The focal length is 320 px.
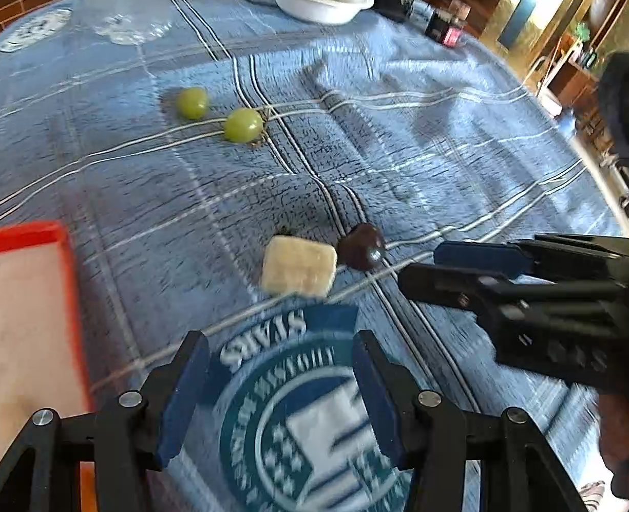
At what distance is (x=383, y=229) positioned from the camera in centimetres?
19.6

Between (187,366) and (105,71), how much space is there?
0.30 meters

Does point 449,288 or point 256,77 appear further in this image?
point 256,77

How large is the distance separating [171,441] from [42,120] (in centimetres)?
23.8

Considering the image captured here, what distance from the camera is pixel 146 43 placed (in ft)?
0.82

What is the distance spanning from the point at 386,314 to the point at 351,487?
101 mm

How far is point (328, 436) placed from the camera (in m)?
0.14

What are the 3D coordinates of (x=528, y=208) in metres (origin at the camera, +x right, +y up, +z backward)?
(0.220, 0.047, -0.267)

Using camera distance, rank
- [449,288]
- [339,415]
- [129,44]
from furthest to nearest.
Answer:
[129,44], [339,415], [449,288]

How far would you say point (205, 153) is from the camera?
199 mm

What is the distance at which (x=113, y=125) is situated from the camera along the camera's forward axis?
189 millimetres

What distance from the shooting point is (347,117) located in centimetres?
24.3

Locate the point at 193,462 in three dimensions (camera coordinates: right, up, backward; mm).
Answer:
(-55, -100, -121)

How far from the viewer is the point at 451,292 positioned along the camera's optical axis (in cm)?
12.4

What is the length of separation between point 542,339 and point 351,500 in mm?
127

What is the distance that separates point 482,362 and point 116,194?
0.832 feet

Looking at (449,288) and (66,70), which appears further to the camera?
(66,70)

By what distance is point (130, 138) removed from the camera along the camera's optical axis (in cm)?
19.1

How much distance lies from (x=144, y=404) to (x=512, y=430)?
3.82 inches

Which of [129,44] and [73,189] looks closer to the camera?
[73,189]

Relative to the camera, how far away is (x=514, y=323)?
8.1 centimetres

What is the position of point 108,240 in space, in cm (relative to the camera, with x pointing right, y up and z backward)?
(-12.0, 0.9, -15.6)

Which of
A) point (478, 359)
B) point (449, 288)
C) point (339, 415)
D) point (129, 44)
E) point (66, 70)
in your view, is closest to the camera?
point (449, 288)
